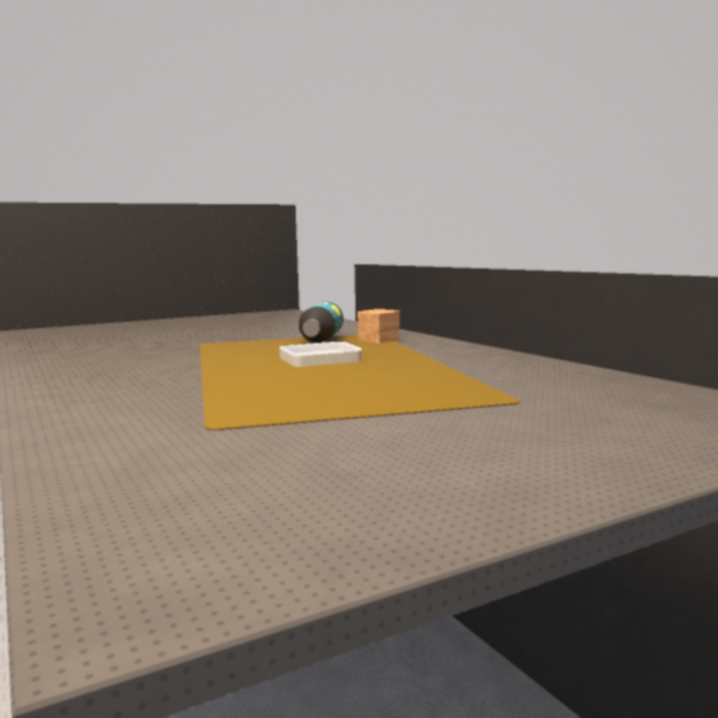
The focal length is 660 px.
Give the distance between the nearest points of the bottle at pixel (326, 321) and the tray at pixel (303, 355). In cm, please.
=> 7.0
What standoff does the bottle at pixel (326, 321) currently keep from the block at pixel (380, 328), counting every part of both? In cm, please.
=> 4.1
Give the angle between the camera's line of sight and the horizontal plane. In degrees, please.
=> 10
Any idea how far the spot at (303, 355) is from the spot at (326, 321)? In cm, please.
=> 21.9
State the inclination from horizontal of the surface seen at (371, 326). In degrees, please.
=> 90
